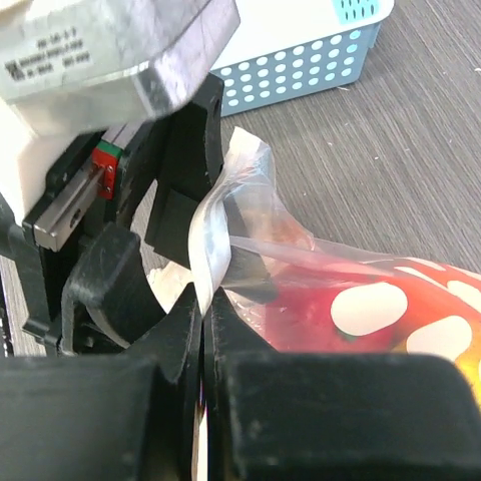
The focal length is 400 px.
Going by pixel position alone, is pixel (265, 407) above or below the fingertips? Pixel (265, 407) appears below the fingertips in the image.
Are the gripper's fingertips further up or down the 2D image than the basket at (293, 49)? The gripper's fingertips are further down in the 2D image.
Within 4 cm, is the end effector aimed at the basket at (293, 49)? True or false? false
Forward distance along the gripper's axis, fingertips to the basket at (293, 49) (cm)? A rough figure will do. The basket at (293, 49): 23 cm.
